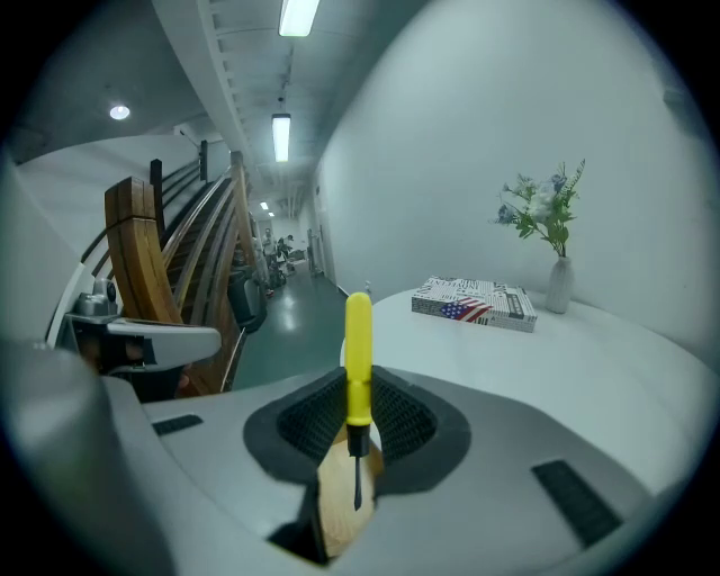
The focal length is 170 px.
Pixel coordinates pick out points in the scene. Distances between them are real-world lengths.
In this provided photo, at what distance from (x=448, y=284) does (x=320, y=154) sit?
114.84 inches

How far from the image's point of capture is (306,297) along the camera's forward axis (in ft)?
8.579

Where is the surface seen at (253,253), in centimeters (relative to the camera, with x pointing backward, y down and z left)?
(-217.6, -46.3, 151.4)

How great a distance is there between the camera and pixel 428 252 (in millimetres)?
791

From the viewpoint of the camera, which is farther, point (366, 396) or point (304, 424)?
point (366, 396)

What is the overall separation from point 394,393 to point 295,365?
4.558 ft

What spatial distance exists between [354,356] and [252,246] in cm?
261.8

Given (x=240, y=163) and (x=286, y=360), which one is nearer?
(x=286, y=360)

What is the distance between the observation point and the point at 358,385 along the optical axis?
0.334 ft

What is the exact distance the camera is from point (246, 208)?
2007mm

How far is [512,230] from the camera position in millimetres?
408

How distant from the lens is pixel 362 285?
5.608 feet

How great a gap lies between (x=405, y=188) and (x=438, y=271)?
48.0 centimetres

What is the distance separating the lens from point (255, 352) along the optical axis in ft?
4.519

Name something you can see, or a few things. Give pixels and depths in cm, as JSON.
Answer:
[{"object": "handle", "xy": [357, 348], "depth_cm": 10.8}]

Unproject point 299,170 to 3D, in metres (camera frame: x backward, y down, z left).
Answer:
(-2.926, -2.321, 1.205)

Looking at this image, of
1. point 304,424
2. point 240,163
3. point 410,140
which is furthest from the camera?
point 240,163

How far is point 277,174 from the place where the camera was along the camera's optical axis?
2.881 metres
